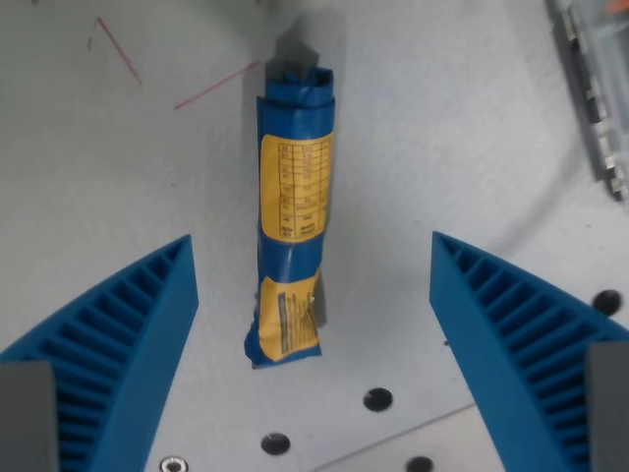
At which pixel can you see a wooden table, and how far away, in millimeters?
Wooden table not visible.
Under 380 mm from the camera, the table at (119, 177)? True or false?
True.
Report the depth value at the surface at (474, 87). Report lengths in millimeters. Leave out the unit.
280
